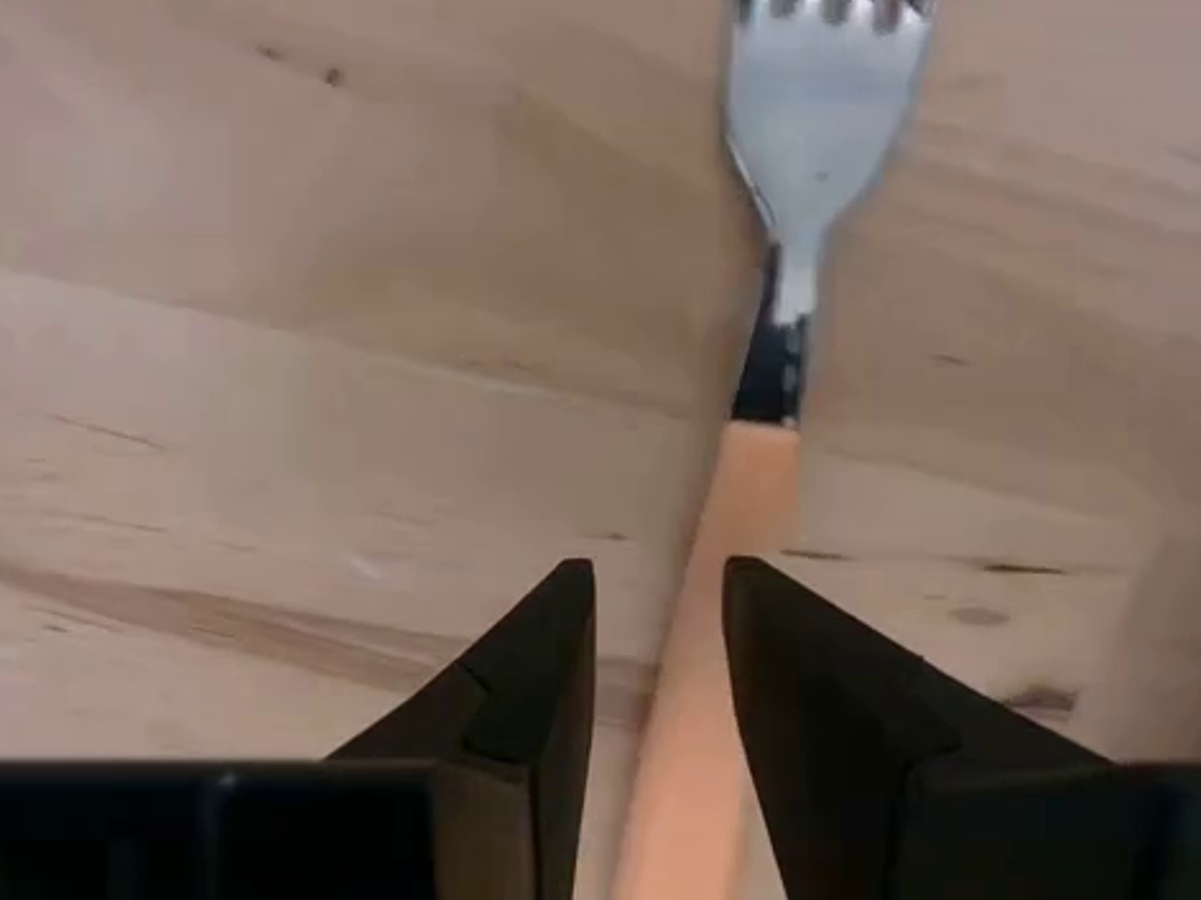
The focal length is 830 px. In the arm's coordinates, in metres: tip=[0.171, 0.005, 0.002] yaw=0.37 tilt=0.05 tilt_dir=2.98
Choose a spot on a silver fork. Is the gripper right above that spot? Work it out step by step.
Silver fork: pixel (832, 42)
Spot straight below the gripper: (664, 528)
Offset right in the image ≈ 0.020 m
Offset up in the image ≈ 0.067 m
Image right, in the arm's axes = (cos(yaw), sin(yaw)) = (cos(0.37), sin(0.37)) = (0.932, 0.362)
Image up, in the arm's axes = (-sin(yaw), cos(yaw)) = (-0.362, 0.932)
Move = offset right × image right + offset up × image up = 0.020 × (0.932, 0.362) + 0.067 × (-0.362, 0.932) = (-0.006, 0.070) m
Goal = tip + move = (0.171, 0.005) + (-0.006, 0.070) = (0.165, 0.075) m
Length of the move = √((-0.006)² + 0.070²) = 0.070 m
Lined up (within 0.02 m)? 0.070 ≥ 0.02, so no
